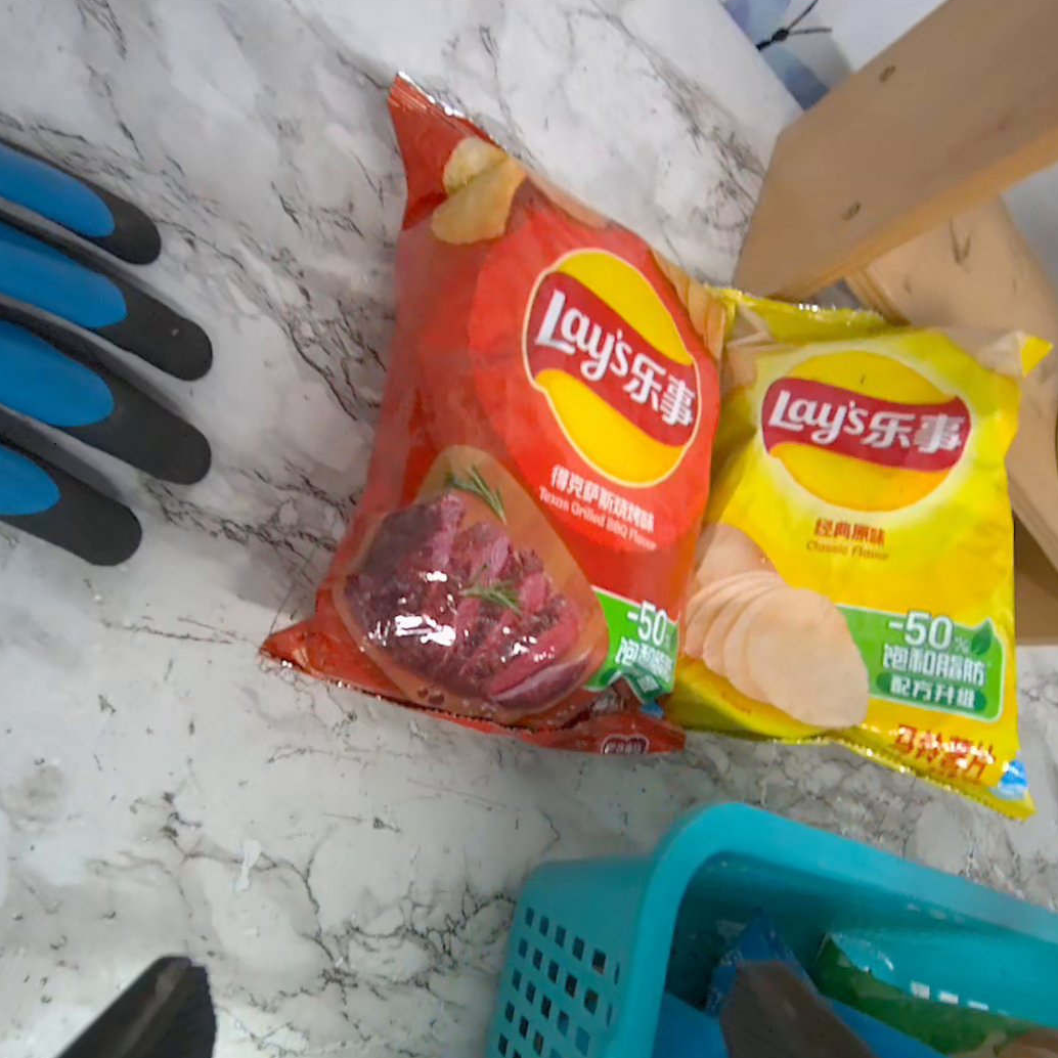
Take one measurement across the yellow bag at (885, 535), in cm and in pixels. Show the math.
Real size ≈ 16.8 cm
Edges: (851, 747), (920, 329)
Apparent size = √((920 − 851)² + (747 − 329)²) = 424 px
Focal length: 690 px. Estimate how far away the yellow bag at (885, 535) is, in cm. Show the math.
Depth = focal length × real size ÷ apparent size = 690 × 16.8 ÷ 424 = 27.3 cm
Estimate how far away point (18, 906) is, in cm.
19.5
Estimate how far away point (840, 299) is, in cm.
33.9
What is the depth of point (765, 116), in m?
0.41
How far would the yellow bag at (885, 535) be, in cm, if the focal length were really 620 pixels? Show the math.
Depth = focal length × real size ÷ apparent size = 620 × 16.8 ÷ 424 = 24.6 cm
